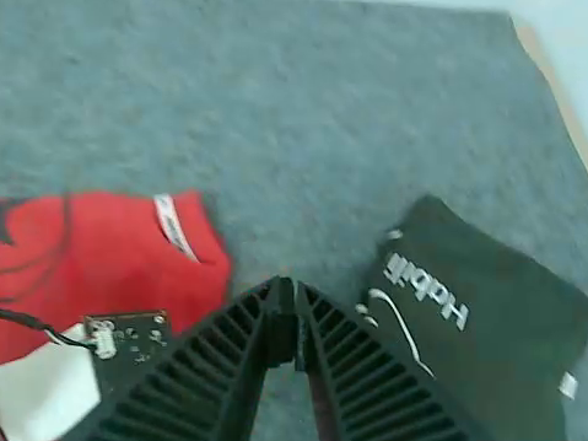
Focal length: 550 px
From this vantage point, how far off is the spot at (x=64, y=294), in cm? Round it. 37 cm.
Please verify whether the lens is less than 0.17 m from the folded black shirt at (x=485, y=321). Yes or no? No.
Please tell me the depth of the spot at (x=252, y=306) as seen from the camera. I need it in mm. 125 mm.
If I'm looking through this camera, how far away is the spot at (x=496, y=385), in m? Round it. 0.37 m.
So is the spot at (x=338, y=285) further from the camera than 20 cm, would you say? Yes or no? Yes.
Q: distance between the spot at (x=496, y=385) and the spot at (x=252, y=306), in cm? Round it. 30 cm.
